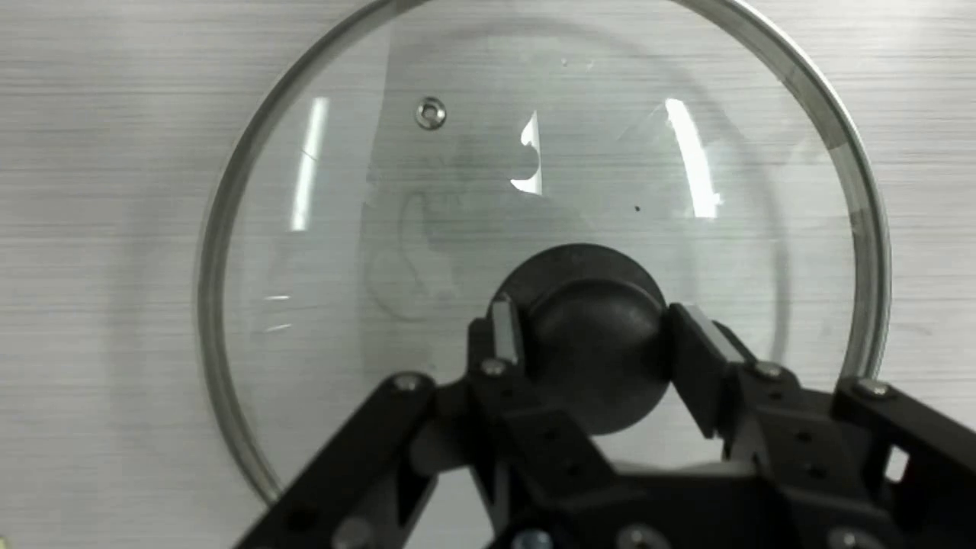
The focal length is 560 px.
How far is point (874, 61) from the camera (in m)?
0.249
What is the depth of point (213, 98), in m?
0.246
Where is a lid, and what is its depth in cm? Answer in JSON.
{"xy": [486, 130], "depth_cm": 25.1}
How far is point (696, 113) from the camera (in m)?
0.251
